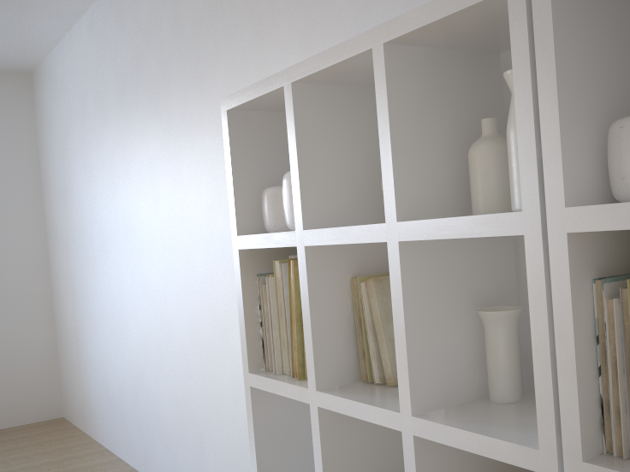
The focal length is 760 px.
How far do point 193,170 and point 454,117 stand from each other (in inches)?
78.2

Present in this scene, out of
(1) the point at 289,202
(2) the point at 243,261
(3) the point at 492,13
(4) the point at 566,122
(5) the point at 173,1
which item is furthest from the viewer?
(5) the point at 173,1

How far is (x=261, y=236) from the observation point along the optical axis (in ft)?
6.94

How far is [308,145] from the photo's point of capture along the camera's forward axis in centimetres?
193

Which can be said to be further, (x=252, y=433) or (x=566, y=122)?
(x=252, y=433)

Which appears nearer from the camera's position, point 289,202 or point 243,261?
point 289,202

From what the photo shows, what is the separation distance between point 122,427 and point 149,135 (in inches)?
76.6

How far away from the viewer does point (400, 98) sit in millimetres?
1583

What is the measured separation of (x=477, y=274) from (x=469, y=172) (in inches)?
9.5

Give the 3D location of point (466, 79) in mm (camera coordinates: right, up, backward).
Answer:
(336, 347, -1677)

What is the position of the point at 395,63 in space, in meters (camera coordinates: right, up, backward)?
(0.17, 0.36, -1.58)

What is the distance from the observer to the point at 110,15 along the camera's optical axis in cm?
433

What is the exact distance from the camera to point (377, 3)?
2165 mm

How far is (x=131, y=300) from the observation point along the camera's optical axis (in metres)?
4.42

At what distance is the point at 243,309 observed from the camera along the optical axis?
2255mm

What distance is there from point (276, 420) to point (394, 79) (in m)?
1.17

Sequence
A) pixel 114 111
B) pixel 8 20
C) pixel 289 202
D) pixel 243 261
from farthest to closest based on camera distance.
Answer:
pixel 8 20 → pixel 114 111 → pixel 243 261 → pixel 289 202

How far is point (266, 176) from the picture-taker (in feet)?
7.58

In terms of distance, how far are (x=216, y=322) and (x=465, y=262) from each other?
190 cm

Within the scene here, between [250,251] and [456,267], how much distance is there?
80cm

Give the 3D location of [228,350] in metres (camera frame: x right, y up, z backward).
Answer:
(-0.37, -0.49, -3.27)

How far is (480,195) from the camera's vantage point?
1.55m

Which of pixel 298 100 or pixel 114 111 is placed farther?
pixel 114 111
